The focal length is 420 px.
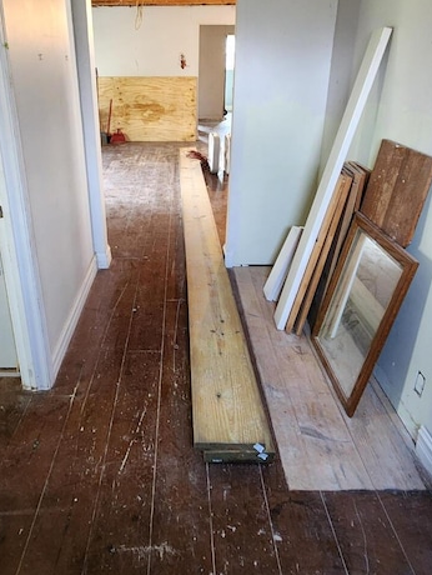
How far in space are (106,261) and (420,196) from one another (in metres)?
2.36

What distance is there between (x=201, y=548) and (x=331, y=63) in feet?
8.96

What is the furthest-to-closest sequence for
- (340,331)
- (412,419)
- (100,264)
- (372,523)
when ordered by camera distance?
1. (100,264)
2. (340,331)
3. (412,419)
4. (372,523)

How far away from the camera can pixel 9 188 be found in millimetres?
1677

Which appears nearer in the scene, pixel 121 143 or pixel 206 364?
pixel 206 364

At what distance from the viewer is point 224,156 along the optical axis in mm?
5915

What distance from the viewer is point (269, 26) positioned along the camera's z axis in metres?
2.56

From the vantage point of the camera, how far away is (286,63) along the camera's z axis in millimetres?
2684

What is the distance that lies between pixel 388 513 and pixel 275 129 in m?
2.27

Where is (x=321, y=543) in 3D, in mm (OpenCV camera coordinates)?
(347, 849, 1619)

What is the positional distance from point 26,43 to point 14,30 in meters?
0.14

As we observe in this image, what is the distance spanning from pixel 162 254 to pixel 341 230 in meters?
1.71

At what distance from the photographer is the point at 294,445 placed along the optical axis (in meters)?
1.97

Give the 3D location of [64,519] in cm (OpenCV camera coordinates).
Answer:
(-56, 82, 162)

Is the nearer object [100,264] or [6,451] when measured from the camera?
[6,451]

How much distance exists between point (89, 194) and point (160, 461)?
1.99 m

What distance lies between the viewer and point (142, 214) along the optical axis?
450 centimetres

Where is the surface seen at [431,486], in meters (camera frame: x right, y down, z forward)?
(0.81, 0.74, 1.83)

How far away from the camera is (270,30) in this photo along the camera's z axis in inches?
101

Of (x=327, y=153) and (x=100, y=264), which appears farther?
(x=100, y=264)

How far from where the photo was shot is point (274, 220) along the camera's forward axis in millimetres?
3224

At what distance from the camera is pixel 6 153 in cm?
161

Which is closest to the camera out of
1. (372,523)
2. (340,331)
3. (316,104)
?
(372,523)
